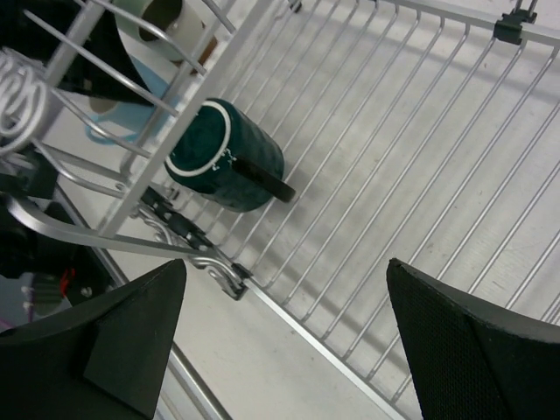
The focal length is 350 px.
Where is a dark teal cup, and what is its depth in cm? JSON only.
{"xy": [224, 157], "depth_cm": 27.7}
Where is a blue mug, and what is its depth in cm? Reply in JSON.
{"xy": [129, 115], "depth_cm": 40.2}
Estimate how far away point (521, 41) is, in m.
0.282
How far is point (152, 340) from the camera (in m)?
0.111
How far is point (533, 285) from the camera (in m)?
0.279
